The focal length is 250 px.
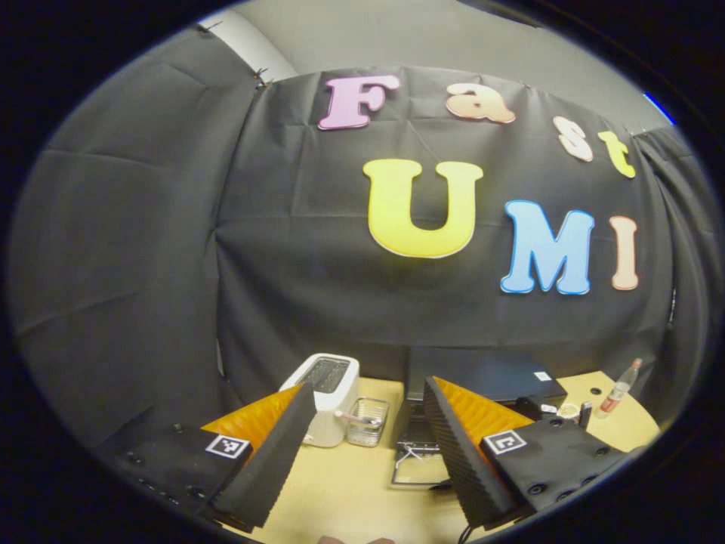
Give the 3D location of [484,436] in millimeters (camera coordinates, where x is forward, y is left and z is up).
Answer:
(68, -51, -77)

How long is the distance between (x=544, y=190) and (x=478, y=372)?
64.3cm

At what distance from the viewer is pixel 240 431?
0.08 meters

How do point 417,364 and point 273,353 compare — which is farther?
point 273,353

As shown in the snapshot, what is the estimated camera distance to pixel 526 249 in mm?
599

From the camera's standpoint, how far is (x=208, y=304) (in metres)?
0.63

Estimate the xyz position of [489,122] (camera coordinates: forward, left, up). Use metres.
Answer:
(0.565, -0.417, 0.561)

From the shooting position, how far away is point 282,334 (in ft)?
2.51

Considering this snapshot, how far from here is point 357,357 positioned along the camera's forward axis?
2.418 feet

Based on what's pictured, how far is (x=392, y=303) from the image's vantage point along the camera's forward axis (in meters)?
0.69

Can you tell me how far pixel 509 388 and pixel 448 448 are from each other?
414 millimetres

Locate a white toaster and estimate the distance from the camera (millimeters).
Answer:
(331, 397), 397 millimeters

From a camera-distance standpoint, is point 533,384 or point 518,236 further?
point 518,236

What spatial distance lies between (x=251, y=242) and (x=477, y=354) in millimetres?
755

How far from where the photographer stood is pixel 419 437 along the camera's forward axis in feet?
1.31

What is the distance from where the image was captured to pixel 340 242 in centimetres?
70.0

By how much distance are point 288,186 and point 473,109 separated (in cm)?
70.2
